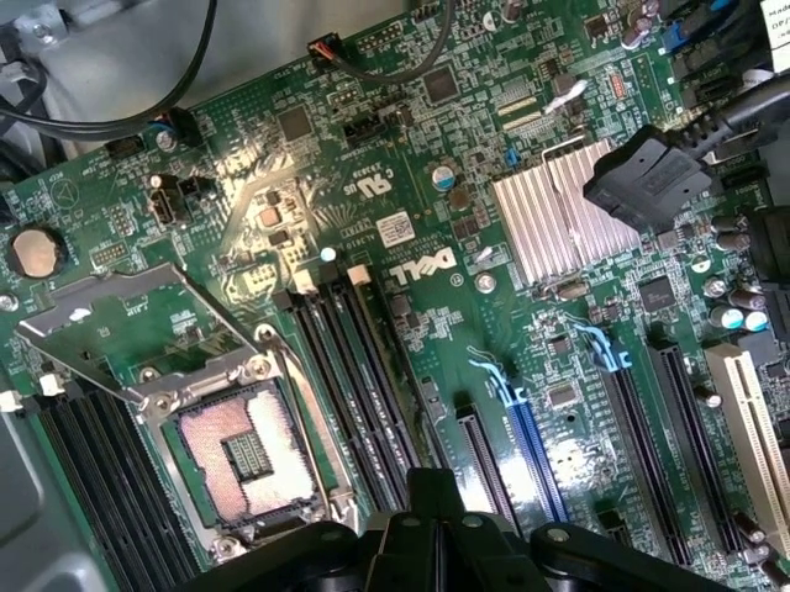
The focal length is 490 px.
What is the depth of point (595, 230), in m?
0.180
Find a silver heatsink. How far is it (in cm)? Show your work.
Location: (561, 233)
Endpoints: (547, 162), (586, 264)
Apparent span = √((586 - 547)² + (264 - 162)²) = 109 px
Real span ≈ 4.1 cm
Depth = focal length · real span / apparent span = 490 · 4.1 / 109 = 18.4 cm
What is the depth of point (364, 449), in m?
0.207
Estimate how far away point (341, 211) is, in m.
0.197
